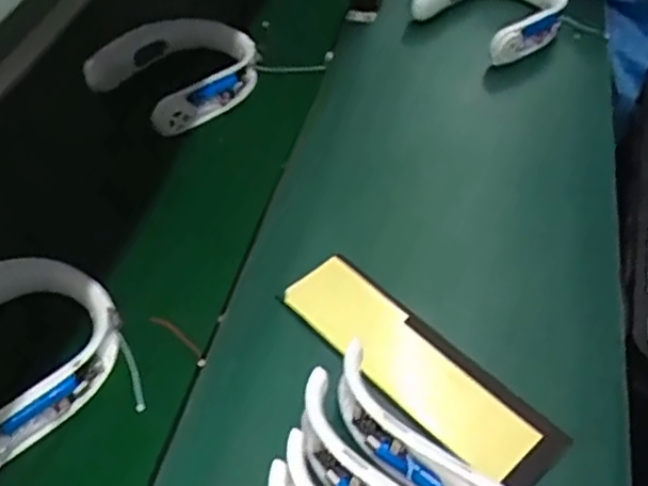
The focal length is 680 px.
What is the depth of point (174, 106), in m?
0.890
